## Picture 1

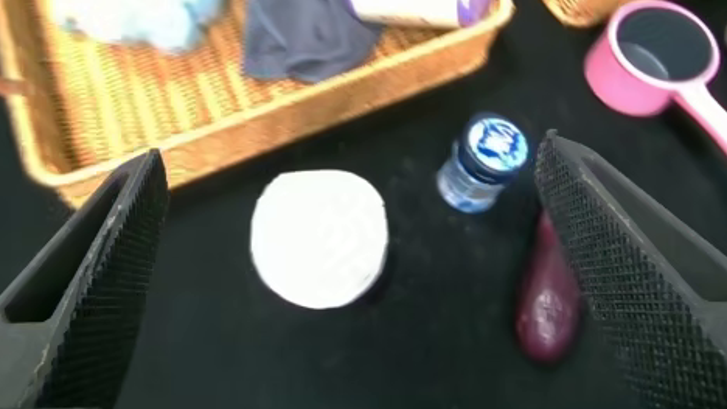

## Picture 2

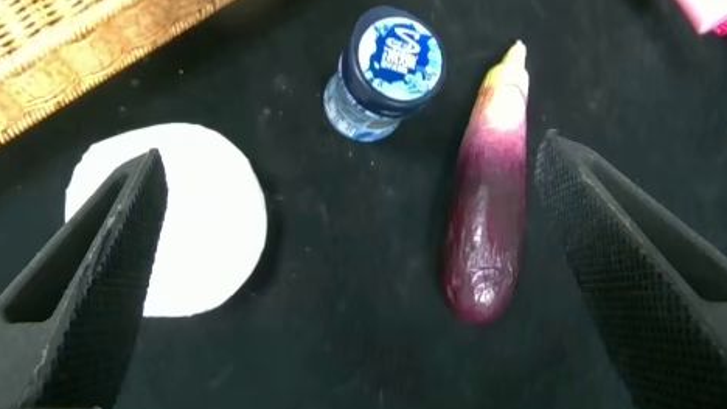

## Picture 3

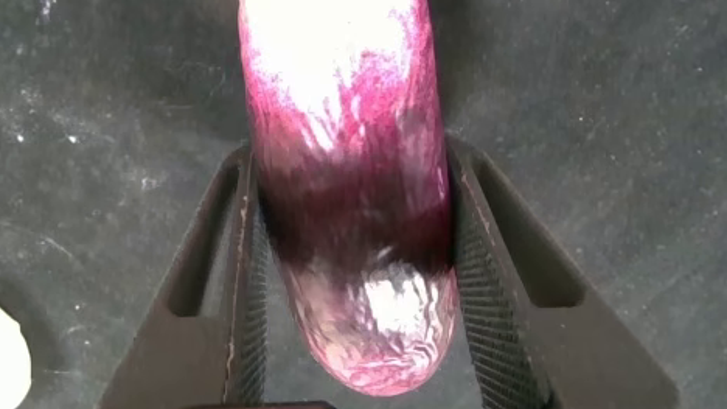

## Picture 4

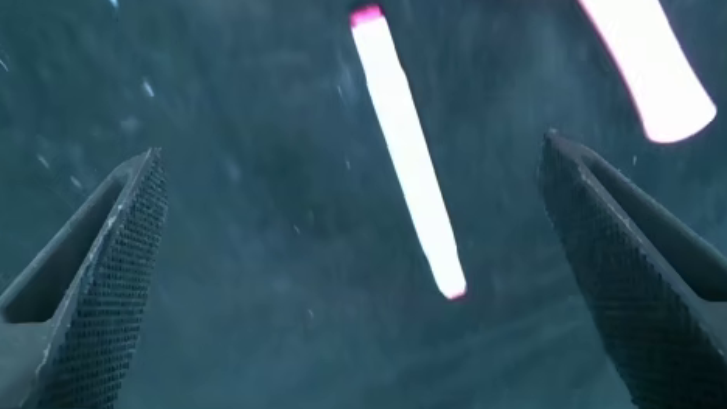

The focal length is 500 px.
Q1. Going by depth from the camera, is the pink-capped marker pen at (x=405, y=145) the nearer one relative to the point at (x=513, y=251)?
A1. yes

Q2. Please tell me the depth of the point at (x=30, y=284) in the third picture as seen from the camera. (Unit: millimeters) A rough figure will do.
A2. 137 mm

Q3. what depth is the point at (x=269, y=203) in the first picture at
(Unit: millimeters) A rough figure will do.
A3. 373 mm

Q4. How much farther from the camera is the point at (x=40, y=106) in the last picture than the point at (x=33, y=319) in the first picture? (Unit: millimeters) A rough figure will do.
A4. 102 mm

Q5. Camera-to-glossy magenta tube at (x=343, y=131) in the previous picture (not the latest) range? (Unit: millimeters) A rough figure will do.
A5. 90 mm

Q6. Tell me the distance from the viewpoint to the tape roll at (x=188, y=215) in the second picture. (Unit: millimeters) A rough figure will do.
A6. 259 mm

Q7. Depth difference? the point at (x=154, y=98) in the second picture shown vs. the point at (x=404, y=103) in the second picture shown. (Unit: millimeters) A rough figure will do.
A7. 47 mm

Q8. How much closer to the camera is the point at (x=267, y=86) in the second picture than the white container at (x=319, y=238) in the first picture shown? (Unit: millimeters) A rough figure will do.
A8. 87 mm

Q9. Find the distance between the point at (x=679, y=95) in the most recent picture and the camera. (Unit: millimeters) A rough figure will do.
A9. 189 mm

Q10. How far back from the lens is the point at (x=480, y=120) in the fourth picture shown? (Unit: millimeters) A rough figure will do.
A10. 238 mm

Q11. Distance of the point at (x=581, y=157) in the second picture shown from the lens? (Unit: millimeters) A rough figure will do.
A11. 110 mm

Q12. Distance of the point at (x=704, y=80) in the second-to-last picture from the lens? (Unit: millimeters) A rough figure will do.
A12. 125 mm

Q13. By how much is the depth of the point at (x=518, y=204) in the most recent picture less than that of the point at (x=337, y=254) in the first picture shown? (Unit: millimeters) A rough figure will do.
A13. 115 mm

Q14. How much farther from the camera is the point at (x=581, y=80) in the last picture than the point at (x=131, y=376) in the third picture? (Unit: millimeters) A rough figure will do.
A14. 181 mm

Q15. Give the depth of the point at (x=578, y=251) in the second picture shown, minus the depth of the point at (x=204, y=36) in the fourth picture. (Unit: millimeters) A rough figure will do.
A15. -74 mm

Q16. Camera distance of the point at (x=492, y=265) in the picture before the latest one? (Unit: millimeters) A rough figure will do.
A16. 84 mm

